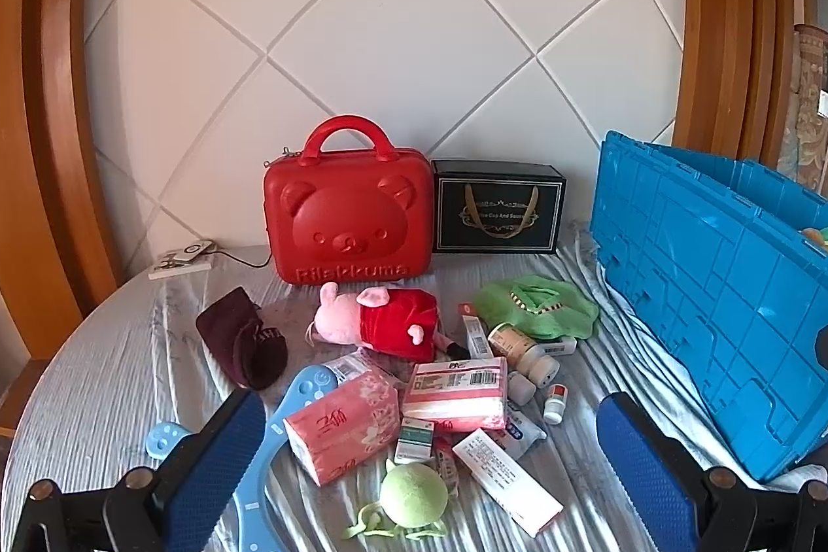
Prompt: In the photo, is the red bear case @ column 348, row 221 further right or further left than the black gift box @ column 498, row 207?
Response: Left.

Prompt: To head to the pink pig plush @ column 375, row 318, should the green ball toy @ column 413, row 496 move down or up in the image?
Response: Up.

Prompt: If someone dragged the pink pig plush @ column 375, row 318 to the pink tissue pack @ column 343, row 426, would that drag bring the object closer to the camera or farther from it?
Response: Closer.

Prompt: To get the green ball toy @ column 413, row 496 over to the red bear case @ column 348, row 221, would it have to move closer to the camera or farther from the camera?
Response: Farther.

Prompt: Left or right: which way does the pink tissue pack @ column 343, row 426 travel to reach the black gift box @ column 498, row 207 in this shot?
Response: Right.

